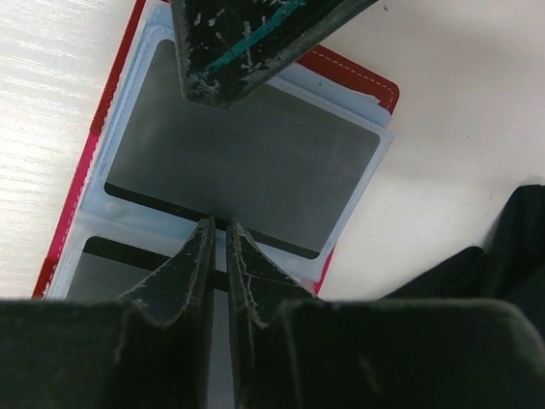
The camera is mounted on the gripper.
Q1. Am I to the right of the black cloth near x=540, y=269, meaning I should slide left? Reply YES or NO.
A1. NO

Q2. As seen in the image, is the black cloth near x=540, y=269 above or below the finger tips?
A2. below

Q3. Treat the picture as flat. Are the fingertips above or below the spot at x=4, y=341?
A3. above

